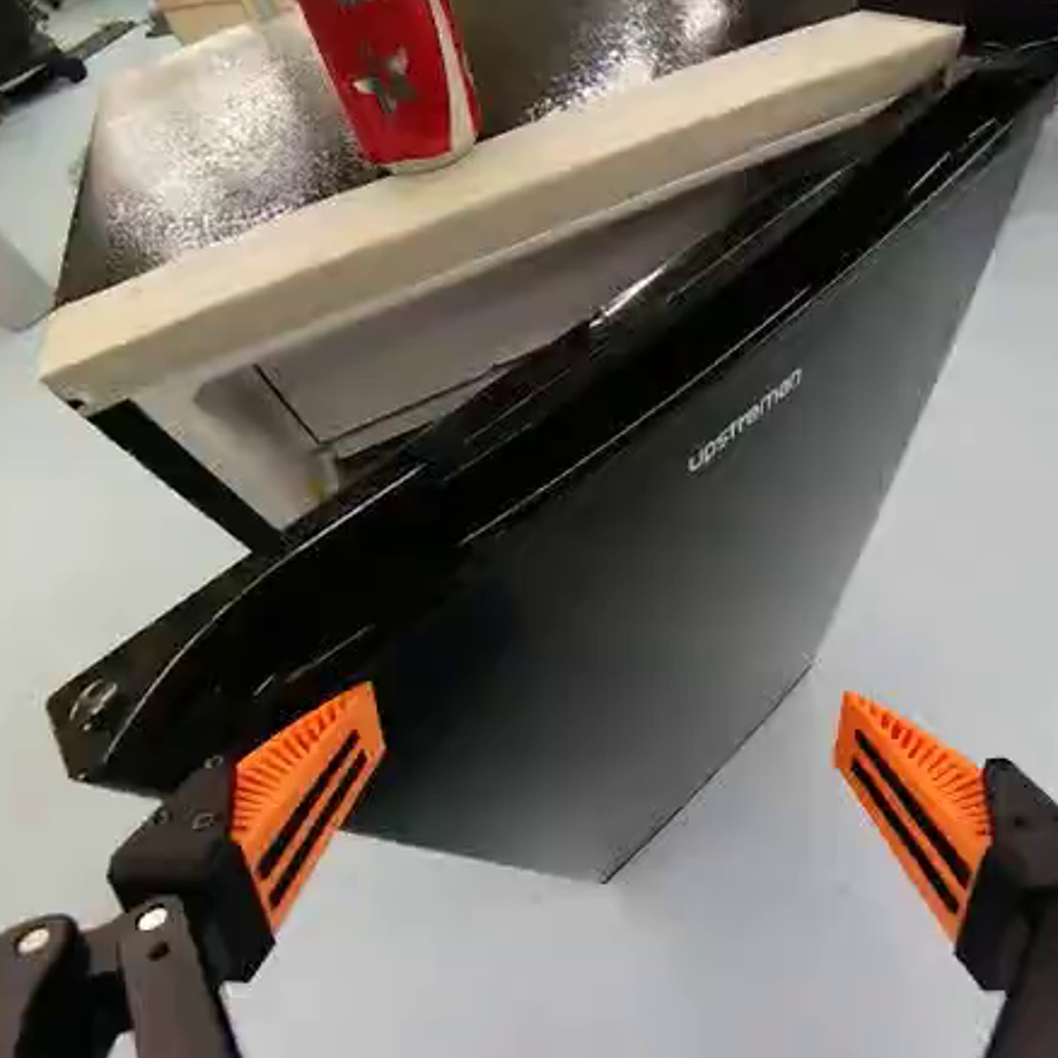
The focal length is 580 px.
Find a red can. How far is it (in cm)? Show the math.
Position in the image: (392, 68)
Edges: (335, 82), (456, 34)
Size in pixels = sqrt((456 - 335)^2 + (82 - 34)^2) = 130 px
Physical size ≈ 5.2 cm
Distance from the camera = focal length * physical size / size in pixels = 580 * 5.2 / 130 = 23.2 cm
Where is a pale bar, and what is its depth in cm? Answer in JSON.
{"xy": [542, 192], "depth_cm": 24.6}
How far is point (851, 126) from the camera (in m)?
0.28
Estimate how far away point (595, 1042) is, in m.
0.73
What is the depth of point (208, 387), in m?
0.26
